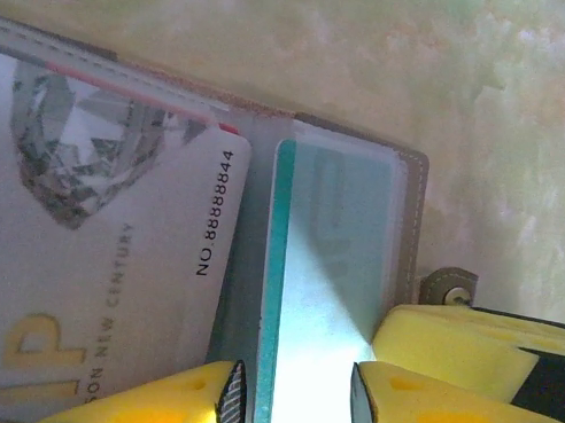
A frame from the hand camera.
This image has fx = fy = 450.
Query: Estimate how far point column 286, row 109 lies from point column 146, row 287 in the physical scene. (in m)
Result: ~0.057 metres
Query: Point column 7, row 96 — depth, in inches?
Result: ~2.6 inches
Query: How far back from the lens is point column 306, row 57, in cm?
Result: ~11.7 centimetres
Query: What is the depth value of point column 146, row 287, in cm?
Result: ~8.1 centimetres
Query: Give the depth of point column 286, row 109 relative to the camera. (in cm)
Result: ~11.4 centimetres
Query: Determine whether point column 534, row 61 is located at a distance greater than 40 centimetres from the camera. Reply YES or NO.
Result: NO
